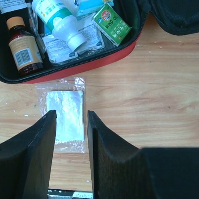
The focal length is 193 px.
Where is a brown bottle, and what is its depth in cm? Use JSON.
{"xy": [24, 51], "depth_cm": 30.6}
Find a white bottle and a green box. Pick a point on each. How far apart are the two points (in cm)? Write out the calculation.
White bottle: at (58, 13), depth ~ 28.7 cm
Green box: at (110, 23), depth ~ 29.5 cm
Difference across the image ~ 7.9 cm
Depth difference = 29.5 - 28.7 = 0.8 cm
Distance = sqrt(difference across the image**2 + depth difference**2) = sqrt(7.9**2 + 0.8**2) = 7.9 cm
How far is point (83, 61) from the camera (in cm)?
25.3
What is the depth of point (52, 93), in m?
0.346
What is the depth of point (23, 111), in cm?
36.3
